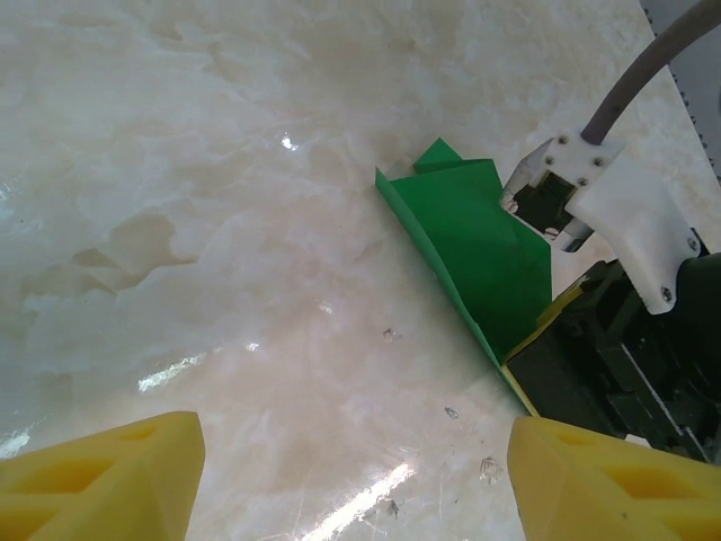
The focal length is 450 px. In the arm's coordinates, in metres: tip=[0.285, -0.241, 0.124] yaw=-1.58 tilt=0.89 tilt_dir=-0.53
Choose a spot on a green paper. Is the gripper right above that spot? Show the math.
Green paper: pixel (489, 262)
Spot straight below the gripper: (215, 419)
Offset right in the picture ≈ 0.152 m
Offset up in the picture ≈ 0.090 m
Picture right, in the arm's axes = (cos(yaw), sin(yaw)) = (cos(-1.58), sin(-1.58)) = (-0.009, -1.000)
Picture up, in the arm's axes = (-sin(yaw), cos(yaw)) = (1.000, -0.009)
Move = offset right × picture right + offset up × picture up = 0.152 × (-0.009, -1.000) + 0.090 × (1.000, -0.009) = (0.089, -0.153) m
Goal = tip + move = (0.285, -0.241) + (0.089, -0.153) = (0.374, -0.394) m
Length of the move = √(0.089² + (-0.153)²) = 0.177 m
Lined up (within 0.02 m)? 0.177 ≥ 0.02, so no
